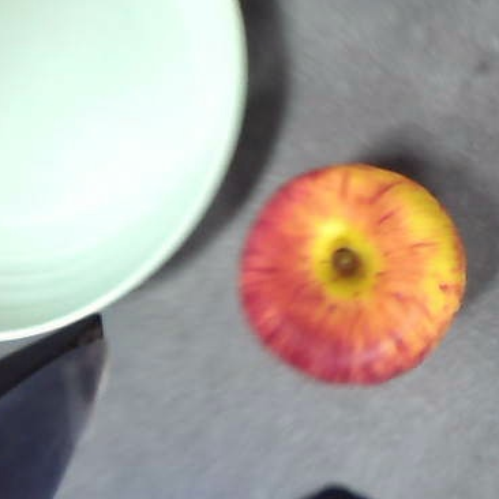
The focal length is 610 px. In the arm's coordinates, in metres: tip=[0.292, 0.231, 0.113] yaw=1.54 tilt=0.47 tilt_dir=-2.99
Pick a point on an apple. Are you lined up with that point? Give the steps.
Apple: pixel (352, 276)
Going straight down, the gripper lands at: (337, 316)
Gap right in the picture ~ 0.004 m
Gap up in the picture ~ 0.012 m
Picture right, in the arm's axes = (cos(yaw), sin(yaw)) = (cos(1.54), sin(1.54)) = (0.031, 1.000)
Picture up, in the arm's axes = (-sin(yaw), cos(yaw)) = (-1.000, 0.031)
Move = gap right * picture right + gap up * picture up = 0.004 * (0.031, 1.000) + 0.012 * (-1.000, 0.031) = (-0.012, 0.004) m
Target = tip + move = (0.292, 0.231) + (-0.012, 0.004) = (0.280, 0.235) m
Distance to move = sqrt((-0.012)**2 + 0.004**2) = 0.013 m
Lined up (within 0.02 m)? 0.013 < 0.02, so yes
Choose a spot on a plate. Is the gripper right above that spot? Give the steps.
Plate: pixel (64, 38)
Going straight down, the gripper lands at: (337, 316)
Gap right in the picture ~ -0.119 m
Gap up in the picture ~ 0.108 m
Picture right, in the arm's axes = (cos(yaw), sin(yaw)) = (cos(1.54), sin(1.54)) = (0.031, 1.000)
Picture up, in the arm's axes = (-sin(yaw), cos(yaw)) = (-1.000, 0.031)
Move = gap right * picture right + gap up * picture up = -0.119 * (0.031, 1.000) + 0.108 * (-1.000, 0.031) = (-0.112, -0.116) m
Target = tip + move = (0.292, 0.231) + (-0.112, -0.116) = (0.180, 0.115) m
Distance to move = sqrt((-0.112)**2 + (-0.116)**2) = 0.161 m
Lined up (within 0.02 m)? 0.161 >= 0.02, so no
